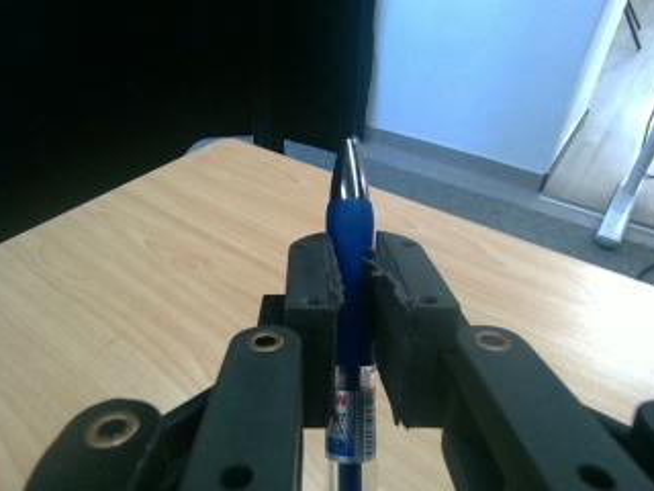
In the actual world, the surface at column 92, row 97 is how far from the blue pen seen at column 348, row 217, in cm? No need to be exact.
110

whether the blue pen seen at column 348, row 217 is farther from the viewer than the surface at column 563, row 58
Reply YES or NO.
NO.

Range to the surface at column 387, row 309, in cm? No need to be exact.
9

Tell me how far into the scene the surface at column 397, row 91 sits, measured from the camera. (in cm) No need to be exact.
183

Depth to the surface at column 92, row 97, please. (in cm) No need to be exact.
100

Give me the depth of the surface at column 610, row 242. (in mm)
1441

